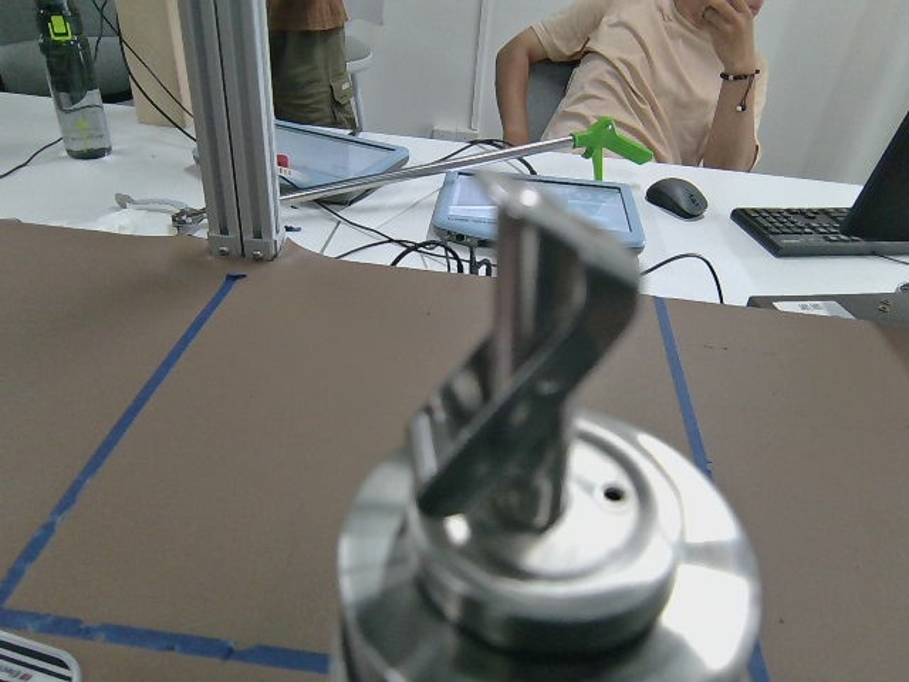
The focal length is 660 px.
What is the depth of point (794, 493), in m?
0.443
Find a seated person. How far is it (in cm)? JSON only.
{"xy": [639, 64], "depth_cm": 145.5}
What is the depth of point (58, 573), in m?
0.353
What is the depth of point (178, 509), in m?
0.393
